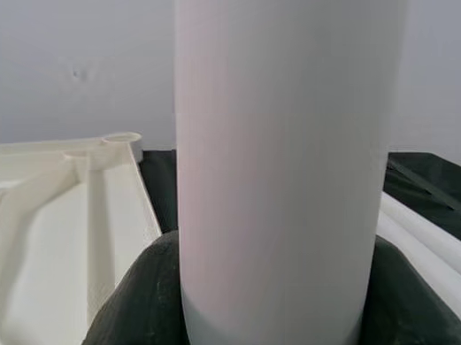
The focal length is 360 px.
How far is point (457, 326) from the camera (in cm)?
5.8
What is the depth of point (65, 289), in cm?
23.7
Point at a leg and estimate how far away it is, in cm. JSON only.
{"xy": [285, 133], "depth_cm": 5.3}
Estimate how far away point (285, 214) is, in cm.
5.5
